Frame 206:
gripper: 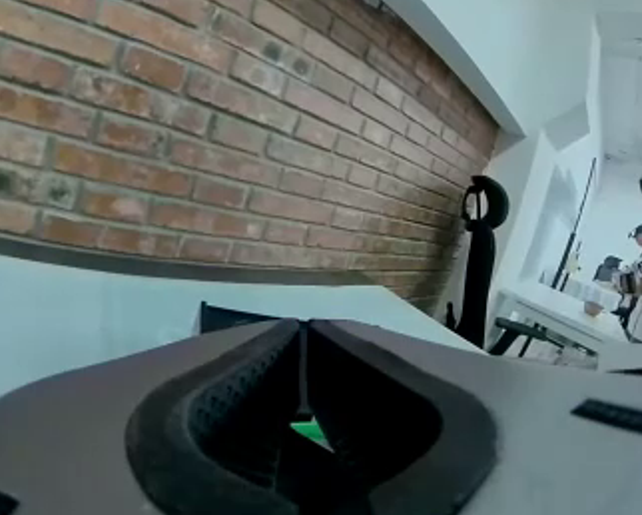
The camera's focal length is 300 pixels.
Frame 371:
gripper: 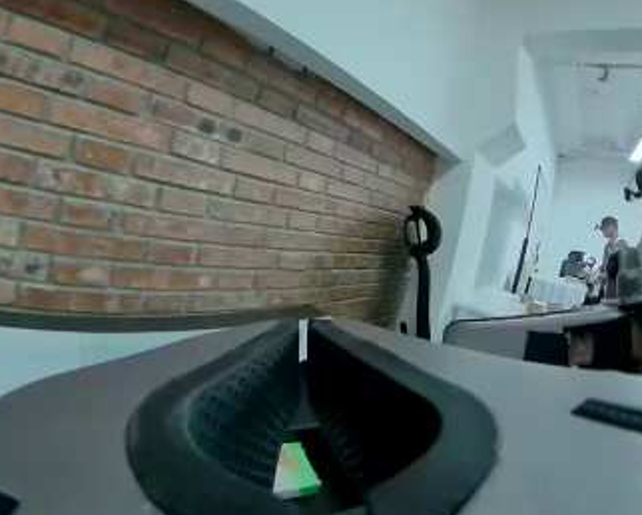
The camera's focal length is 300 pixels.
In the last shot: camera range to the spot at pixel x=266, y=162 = 704 mm.
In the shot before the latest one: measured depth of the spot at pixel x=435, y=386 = 75 mm.
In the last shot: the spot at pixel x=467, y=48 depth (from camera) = 1037 mm.
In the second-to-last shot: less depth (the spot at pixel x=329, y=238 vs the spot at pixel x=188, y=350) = The spot at pixel x=188, y=350.
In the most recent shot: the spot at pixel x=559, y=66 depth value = 2381 mm.
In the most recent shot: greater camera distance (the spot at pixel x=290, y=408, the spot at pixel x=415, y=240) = The spot at pixel x=415, y=240.
